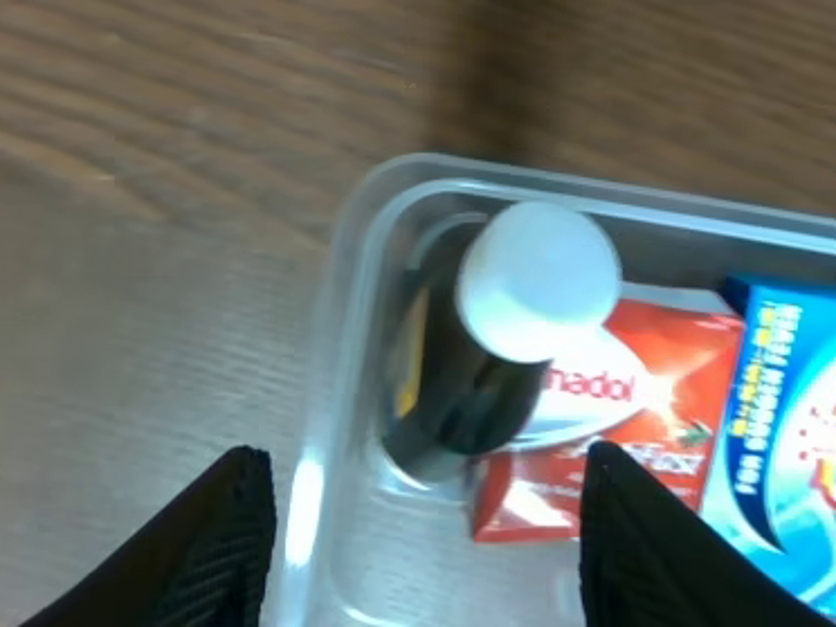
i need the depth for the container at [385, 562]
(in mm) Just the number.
263
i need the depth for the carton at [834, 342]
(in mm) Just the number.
221
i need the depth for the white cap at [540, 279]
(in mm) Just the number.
144
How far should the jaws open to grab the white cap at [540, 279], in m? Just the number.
0.033
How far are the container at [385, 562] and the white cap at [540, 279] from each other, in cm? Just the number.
16.7
